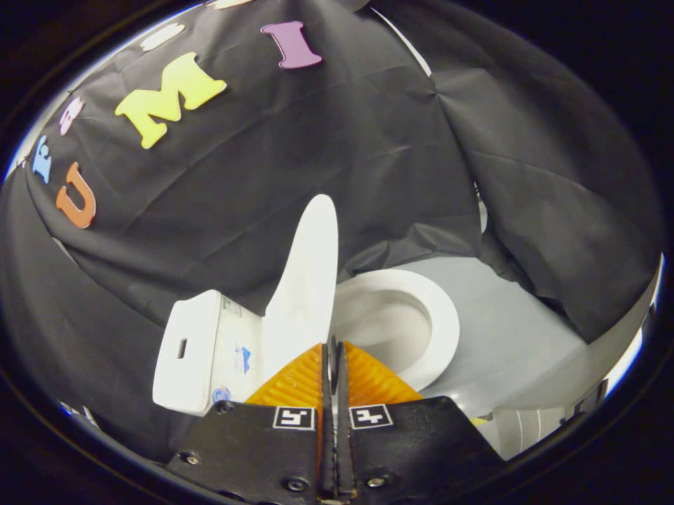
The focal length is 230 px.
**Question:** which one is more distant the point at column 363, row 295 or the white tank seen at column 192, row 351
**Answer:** point at column 363, row 295

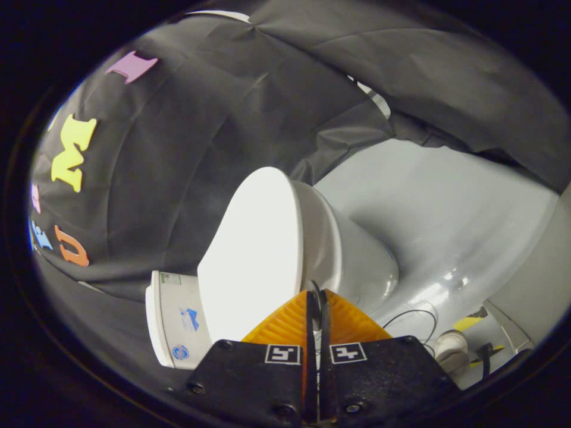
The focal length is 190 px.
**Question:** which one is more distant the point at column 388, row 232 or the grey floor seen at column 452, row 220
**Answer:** point at column 388, row 232

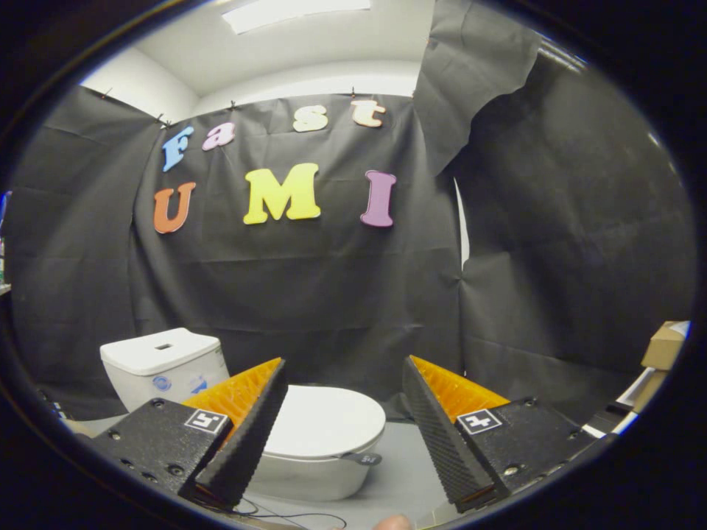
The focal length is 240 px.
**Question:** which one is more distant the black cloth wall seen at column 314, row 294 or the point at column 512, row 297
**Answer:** black cloth wall seen at column 314, row 294

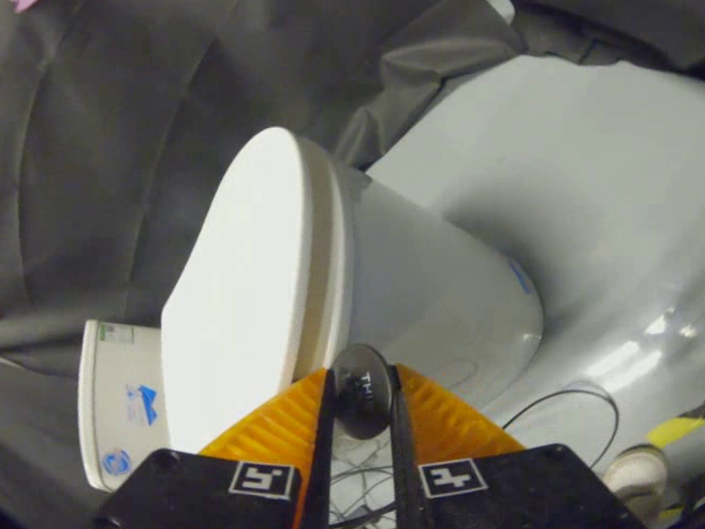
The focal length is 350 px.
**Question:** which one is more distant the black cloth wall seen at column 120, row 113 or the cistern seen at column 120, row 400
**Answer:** black cloth wall

